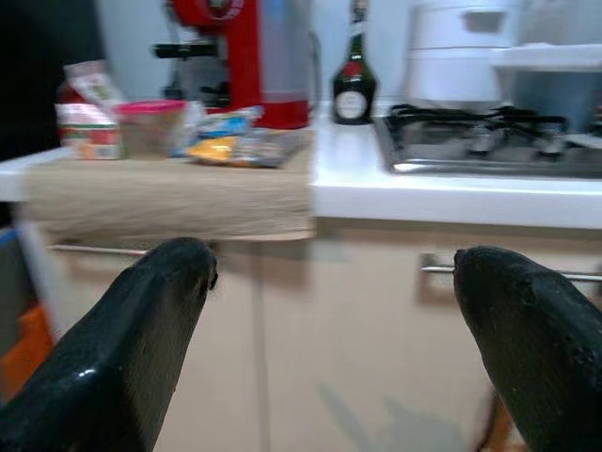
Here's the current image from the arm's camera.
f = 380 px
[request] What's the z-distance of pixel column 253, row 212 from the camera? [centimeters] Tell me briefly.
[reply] The z-distance from the camera to pixel column 253, row 212 is 40 centimeters.
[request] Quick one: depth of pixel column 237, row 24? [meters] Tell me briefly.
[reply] The depth of pixel column 237, row 24 is 0.65 meters.
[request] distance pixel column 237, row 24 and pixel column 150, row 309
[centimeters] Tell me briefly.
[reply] distance from pixel column 237, row 24 to pixel column 150, row 309 is roughly 69 centimeters
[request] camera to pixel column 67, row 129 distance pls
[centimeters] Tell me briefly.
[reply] The camera sees pixel column 67, row 129 at a depth of 47 centimeters.
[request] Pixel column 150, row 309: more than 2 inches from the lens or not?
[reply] yes
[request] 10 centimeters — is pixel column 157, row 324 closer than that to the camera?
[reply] yes
